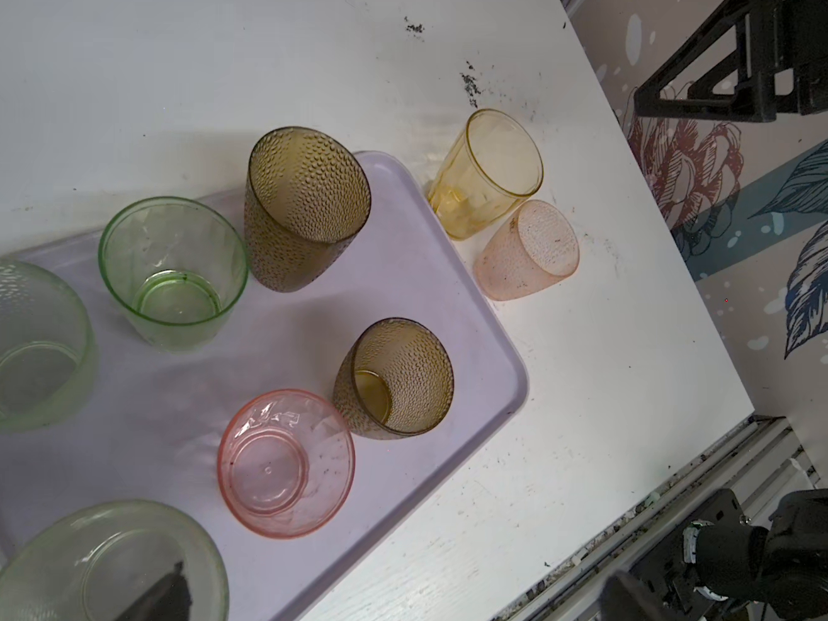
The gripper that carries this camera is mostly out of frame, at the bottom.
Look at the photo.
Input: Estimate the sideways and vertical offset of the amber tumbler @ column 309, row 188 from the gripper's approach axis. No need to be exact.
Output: left: 6 centimeters; up: 5 centimeters
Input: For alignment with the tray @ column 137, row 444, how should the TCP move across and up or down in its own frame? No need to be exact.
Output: left: 16 centimeters; down: 8 centimeters
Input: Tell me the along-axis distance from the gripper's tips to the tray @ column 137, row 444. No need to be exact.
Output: 15 centimeters
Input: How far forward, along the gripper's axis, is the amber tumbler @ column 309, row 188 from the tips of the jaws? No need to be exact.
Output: 27 centimeters
